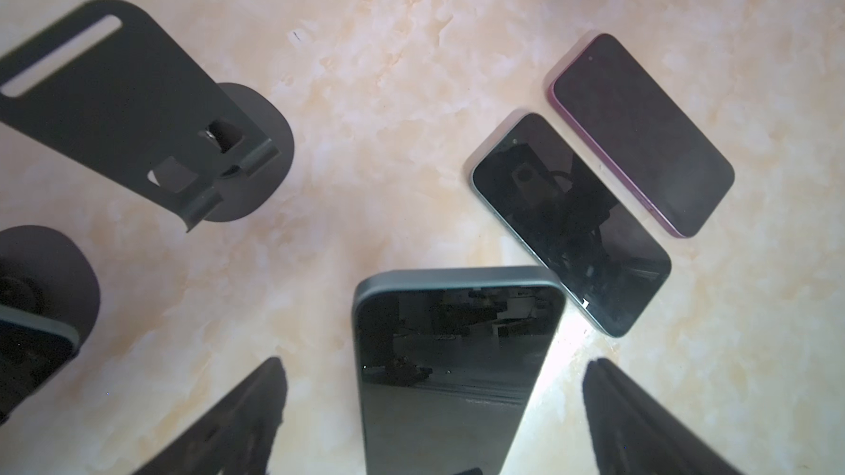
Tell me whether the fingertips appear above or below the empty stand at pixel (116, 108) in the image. below
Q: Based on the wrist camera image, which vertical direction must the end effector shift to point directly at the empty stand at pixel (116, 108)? up
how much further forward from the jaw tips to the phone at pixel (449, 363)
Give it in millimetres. about 15 millimeters
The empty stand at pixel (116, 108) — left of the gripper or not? yes
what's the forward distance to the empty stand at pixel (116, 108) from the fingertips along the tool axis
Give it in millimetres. about 64 millimeters
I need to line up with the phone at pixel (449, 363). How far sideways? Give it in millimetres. 6 millimeters to the right
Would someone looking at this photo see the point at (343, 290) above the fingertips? yes
